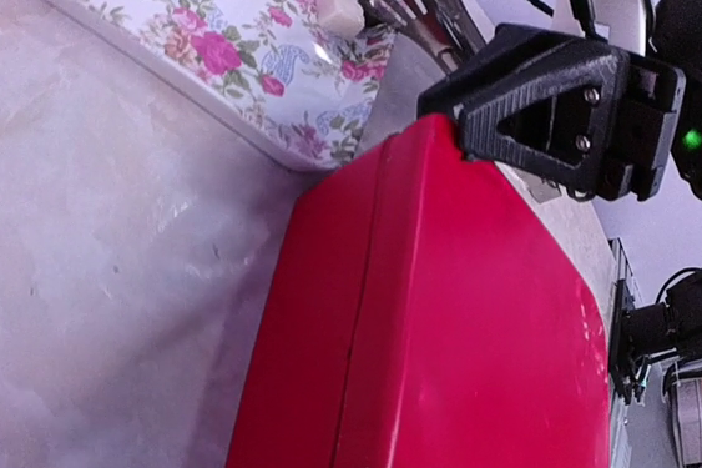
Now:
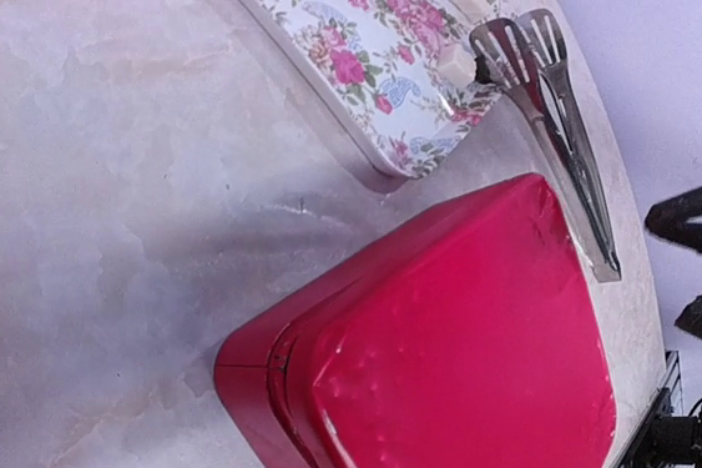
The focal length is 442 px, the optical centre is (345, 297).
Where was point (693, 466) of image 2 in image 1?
[673, 349]
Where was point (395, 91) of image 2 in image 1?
[281, 65]
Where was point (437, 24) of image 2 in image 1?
out of view
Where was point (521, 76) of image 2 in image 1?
[417, 9]
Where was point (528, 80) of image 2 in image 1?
[425, 12]
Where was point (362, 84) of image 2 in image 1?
[240, 68]
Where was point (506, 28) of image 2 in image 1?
out of view
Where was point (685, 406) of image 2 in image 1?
[641, 289]
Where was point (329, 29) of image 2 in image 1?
[182, 11]
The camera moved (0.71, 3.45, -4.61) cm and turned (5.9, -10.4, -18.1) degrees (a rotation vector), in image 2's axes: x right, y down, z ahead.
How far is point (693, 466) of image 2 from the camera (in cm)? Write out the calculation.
Same point in image 1: (673, 349)
Lens distortion: too large to triangulate
Depth by eye ≈ 38.2 cm
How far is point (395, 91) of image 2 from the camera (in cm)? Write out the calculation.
Same point in image 1: (281, 65)
Lens distortion: too large to triangulate
Depth by eye ≈ 24.9 cm
